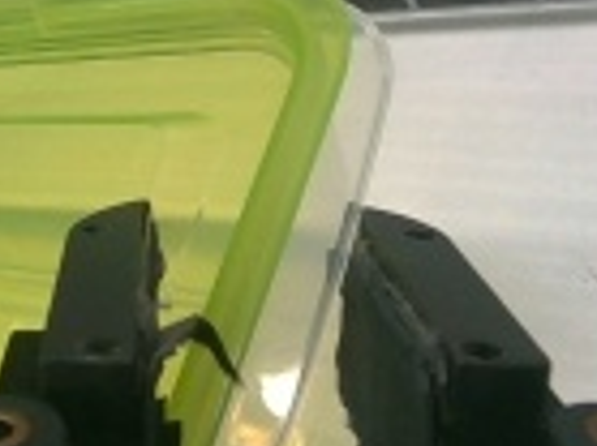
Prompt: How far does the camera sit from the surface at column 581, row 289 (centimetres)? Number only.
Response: 14.4

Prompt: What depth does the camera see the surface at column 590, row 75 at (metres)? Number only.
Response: 0.167

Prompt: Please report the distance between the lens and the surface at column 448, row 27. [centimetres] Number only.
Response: 18.8

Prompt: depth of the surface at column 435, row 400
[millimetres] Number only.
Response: 74

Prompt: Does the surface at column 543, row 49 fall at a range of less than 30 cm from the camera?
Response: yes

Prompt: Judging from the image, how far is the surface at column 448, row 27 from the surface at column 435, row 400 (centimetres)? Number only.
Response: 12.7

